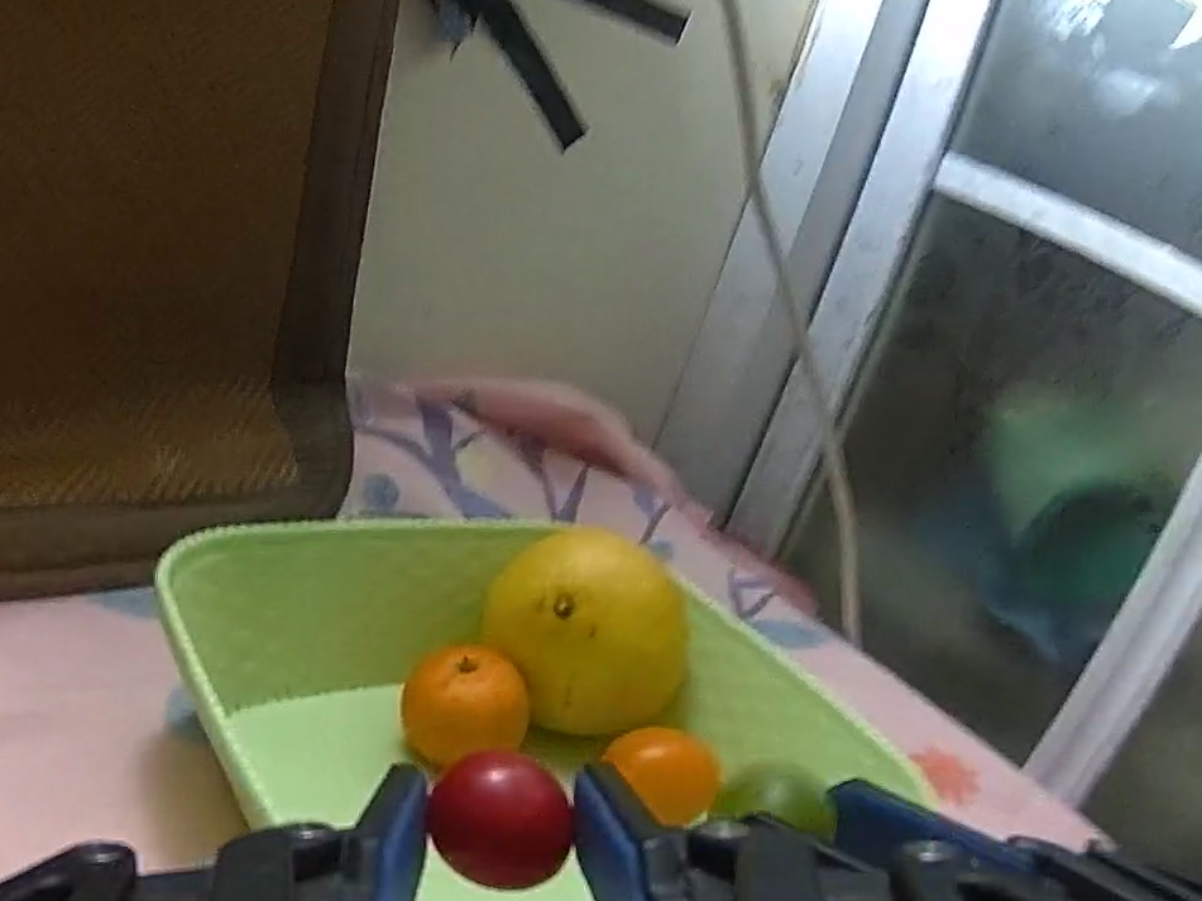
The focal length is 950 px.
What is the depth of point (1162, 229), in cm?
38.9
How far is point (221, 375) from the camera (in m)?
0.367
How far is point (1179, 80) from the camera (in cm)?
36.1
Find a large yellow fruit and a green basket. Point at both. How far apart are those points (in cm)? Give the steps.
Large yellow fruit: at (588, 614), depth ≈ 26.3 cm
Green basket: at (300, 632), depth ≈ 26.9 cm
Offset across the image ≈ 8.3 cm
Depth offset = 26.9 − 26.3 = 0.6 cm
Distance = √(offset across the image² + depth offset²) = √(8.3² + 0.6²) = 8.3 cm
